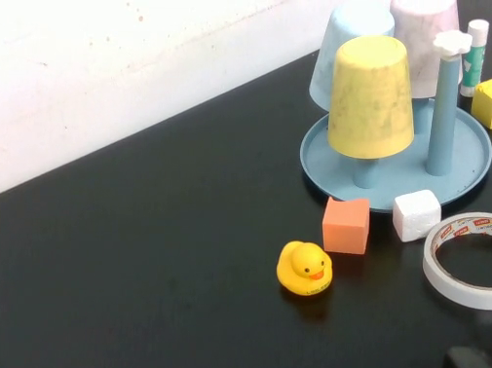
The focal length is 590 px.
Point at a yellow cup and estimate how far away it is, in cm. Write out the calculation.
Pixel: (371, 122)
Edge pixels: (370, 36), (370, 158)
Size in the image = 158 − 36 = 122 px
True size ≈ 10.4 cm
Distance = focal length × true size / size in the image = 590 × 10.4 / 122 = 50.3 cm
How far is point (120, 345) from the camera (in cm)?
48.9
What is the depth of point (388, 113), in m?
0.514
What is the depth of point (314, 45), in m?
0.842
